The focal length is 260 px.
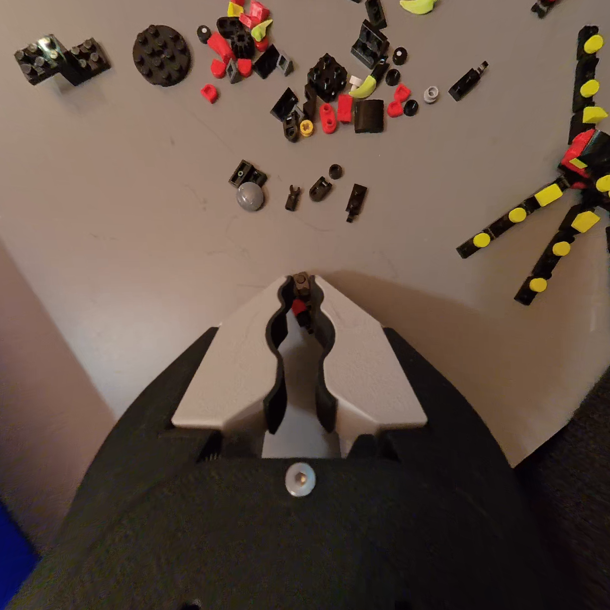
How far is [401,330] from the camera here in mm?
156

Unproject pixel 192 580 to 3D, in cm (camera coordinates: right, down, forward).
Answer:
(-1.7, 4.2, 3.9)

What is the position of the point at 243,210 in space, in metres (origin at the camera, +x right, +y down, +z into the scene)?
(-0.037, -0.057, 0.154)

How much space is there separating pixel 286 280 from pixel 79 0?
208mm

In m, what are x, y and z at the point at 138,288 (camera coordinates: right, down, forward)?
(-0.101, -0.010, 0.155)

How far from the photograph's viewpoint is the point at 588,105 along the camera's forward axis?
0.146 m

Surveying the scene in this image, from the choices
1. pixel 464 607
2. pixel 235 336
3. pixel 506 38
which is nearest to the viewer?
pixel 464 607

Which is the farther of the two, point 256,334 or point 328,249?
point 328,249

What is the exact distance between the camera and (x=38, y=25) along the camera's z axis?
150 millimetres

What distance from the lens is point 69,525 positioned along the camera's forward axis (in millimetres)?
47

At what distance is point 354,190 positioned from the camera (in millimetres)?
150

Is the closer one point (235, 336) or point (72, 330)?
point (235, 336)

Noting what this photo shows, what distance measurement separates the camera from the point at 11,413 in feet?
0.514

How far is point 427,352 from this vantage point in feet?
0.513

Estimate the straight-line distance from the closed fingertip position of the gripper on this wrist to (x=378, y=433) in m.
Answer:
0.102

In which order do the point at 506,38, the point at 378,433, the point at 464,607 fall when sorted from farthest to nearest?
1. the point at 506,38
2. the point at 378,433
3. the point at 464,607

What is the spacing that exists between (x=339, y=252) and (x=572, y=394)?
0.168 metres

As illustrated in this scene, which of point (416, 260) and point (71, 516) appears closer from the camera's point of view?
point (71, 516)

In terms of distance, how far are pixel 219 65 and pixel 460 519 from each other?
0.218 metres

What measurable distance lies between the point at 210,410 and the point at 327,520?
0.123 ft

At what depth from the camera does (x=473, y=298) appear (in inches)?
6.13

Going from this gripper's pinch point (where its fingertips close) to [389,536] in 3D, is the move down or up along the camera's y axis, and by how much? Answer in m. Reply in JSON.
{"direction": "down", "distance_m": 0.053}

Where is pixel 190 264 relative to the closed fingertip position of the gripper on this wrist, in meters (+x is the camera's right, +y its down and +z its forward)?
(-0.069, -0.010, 0.002)

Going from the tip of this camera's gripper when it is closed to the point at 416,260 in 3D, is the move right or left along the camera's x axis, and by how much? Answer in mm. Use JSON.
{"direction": "right", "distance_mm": 68}

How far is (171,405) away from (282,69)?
18.5cm

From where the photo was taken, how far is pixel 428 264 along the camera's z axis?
155mm

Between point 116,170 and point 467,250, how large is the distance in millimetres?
214
